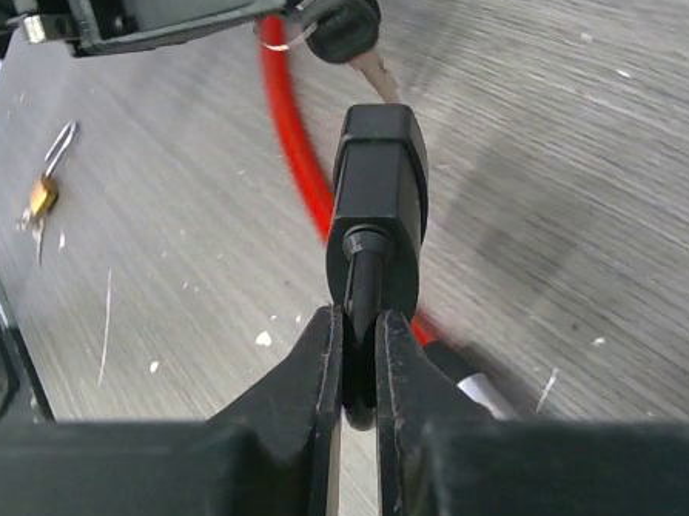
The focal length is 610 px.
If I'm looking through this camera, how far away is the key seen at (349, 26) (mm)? approximately 213mm
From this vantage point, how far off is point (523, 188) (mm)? approximately 221mm
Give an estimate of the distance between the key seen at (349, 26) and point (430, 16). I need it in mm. approximately 67mm
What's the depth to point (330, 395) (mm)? approximately 92mm
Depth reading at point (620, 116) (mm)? approximately 199mm
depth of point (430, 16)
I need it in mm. approximately 263mm
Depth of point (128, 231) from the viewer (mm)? approximately 430mm
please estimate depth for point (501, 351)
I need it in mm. approximately 218mm
